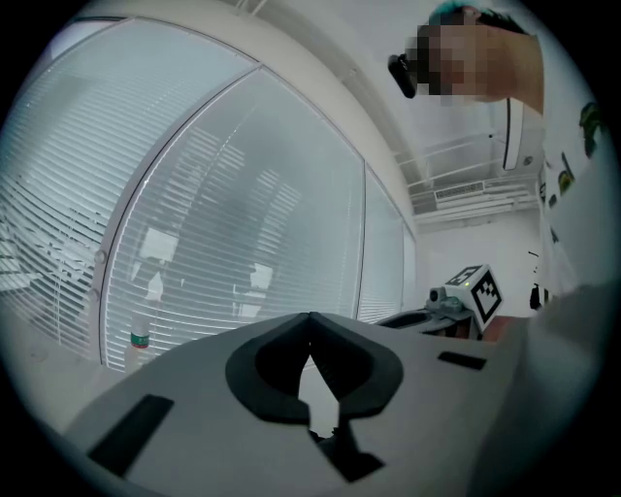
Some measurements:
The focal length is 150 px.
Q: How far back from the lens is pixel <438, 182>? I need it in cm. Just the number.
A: 224.6
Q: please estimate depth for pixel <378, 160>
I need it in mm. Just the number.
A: 1557
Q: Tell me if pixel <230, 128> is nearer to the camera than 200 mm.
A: nope
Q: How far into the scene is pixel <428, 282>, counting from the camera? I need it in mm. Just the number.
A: 2336
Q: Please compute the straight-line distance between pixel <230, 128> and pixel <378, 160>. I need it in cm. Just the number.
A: 171.3
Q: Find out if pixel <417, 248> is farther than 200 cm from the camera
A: yep
